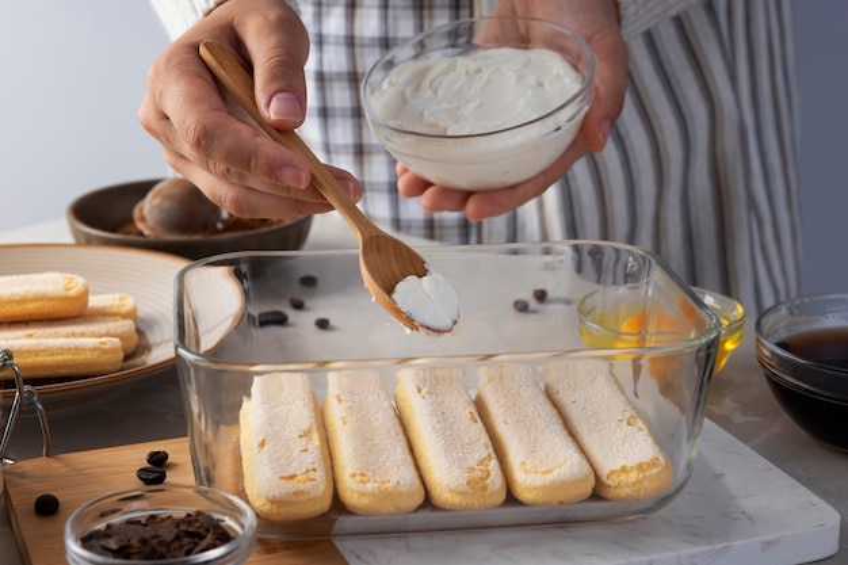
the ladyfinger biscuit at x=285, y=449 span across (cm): 3.2
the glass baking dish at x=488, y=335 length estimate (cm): 23.5
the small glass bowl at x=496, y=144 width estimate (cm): 10.4
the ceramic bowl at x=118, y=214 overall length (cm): 13.6
